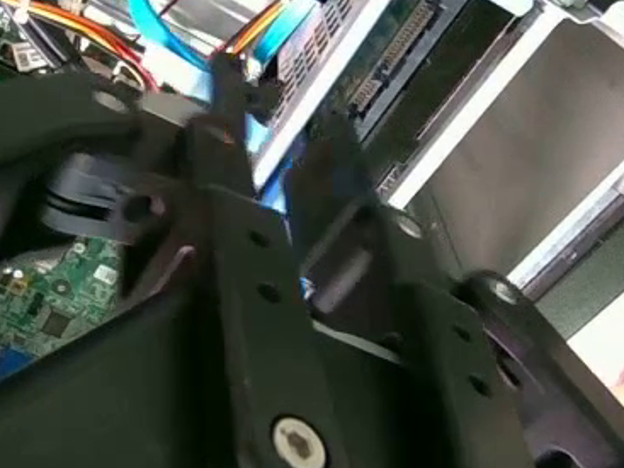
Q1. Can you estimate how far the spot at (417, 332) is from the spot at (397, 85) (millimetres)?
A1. 104

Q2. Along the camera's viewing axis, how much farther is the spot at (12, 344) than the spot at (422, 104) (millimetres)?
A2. 232

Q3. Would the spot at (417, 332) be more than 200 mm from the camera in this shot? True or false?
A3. false

